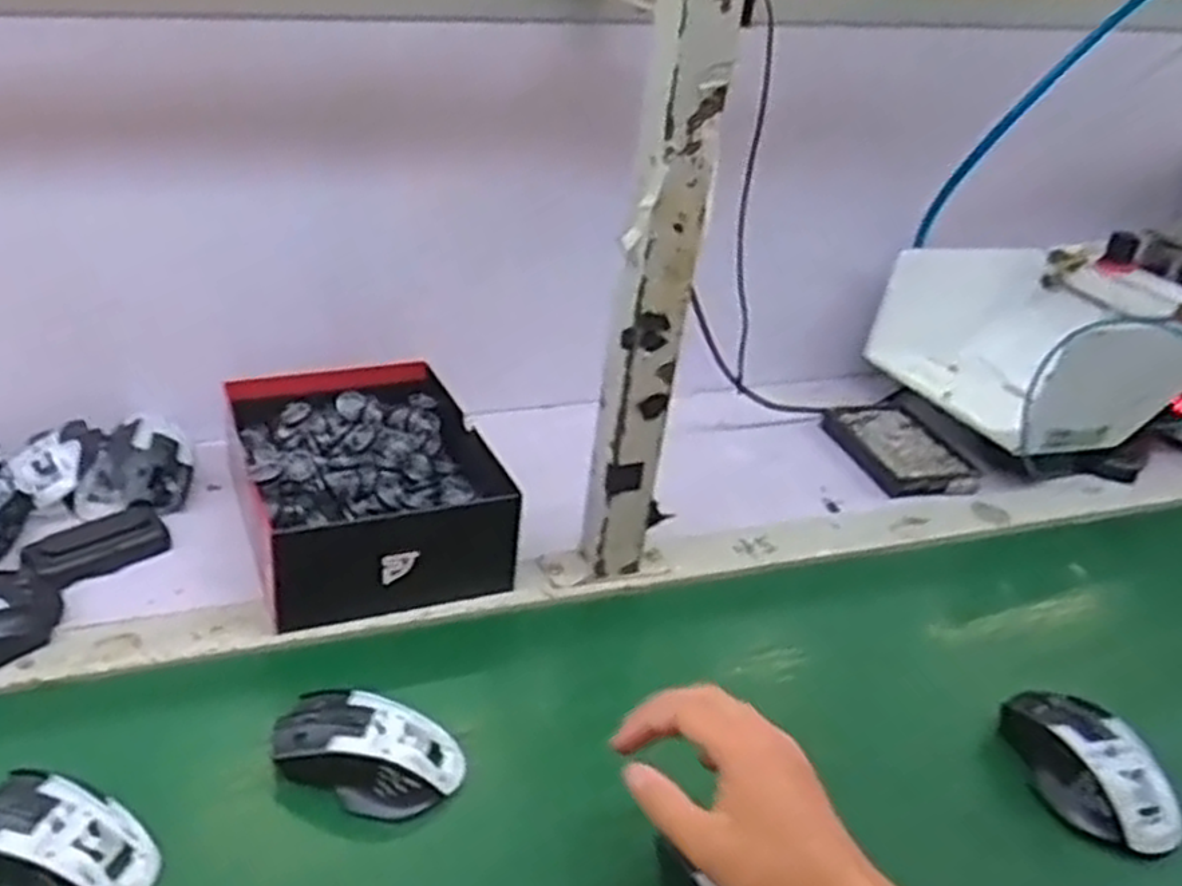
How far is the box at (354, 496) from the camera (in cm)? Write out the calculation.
Edge pixels: (247, 530), (515, 482)
Physical size ≈ 21.8 cm
Size in the image = √((515 - 247)² + (530 - 482)²) = 272 px
Focal length ≈ 980 px
Depth = focal length × physical size / size in the image = 980 × 21.8 / 272 = 78.5 cm
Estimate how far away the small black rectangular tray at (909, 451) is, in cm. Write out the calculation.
Edge pixels: (821, 419), (979, 478)
Physical size ≈ 16.6 cm
Size in the image = √((979 - 821)² + (478 - 419)²) = 169 px
Depth = focal length × physical size / size in the image = 980 × 16.6 / 169 = 96.3 cm
